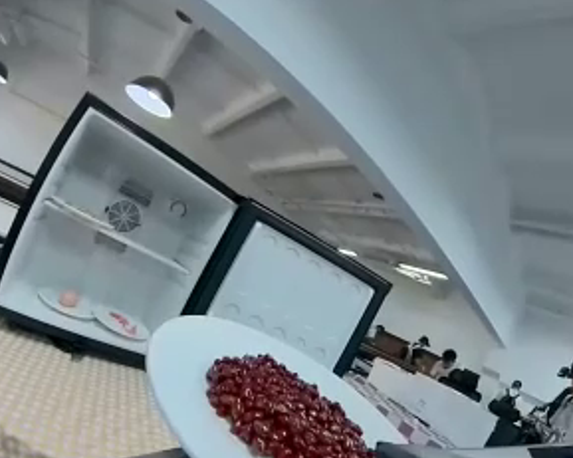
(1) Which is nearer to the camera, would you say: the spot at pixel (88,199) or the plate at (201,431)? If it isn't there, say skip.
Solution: plate at (201,431)
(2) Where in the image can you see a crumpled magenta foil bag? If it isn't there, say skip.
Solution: skip
